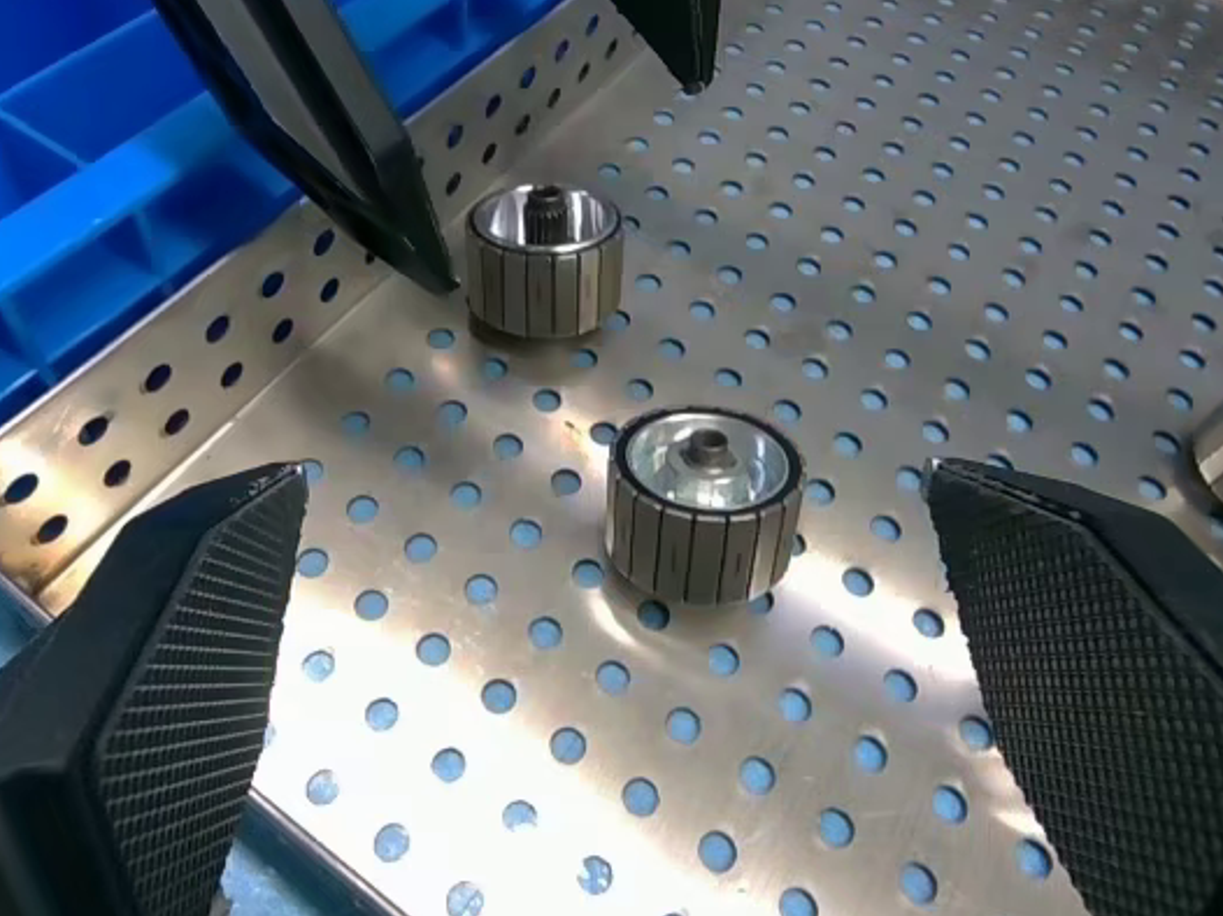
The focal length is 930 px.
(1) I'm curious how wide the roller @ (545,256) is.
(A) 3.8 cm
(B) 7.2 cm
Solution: A
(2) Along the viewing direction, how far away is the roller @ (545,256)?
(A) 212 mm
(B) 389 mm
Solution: A
